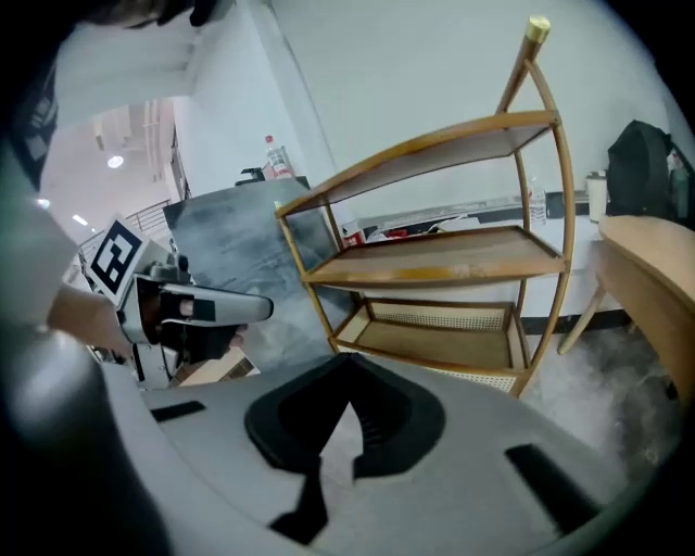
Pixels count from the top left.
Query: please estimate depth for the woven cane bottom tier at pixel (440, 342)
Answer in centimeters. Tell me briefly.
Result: About 58.0 centimetres from the camera.
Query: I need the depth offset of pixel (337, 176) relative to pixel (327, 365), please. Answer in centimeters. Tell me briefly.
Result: Close to 20.8 centimetres.
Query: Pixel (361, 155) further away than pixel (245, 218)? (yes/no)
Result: Yes.
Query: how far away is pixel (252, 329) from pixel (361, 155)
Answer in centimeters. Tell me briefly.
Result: It comes to 79.1 centimetres.
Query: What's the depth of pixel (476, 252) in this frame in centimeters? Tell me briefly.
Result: The depth is 33.0 centimetres.
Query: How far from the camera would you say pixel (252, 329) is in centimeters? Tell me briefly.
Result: Roughly 42.5 centimetres.
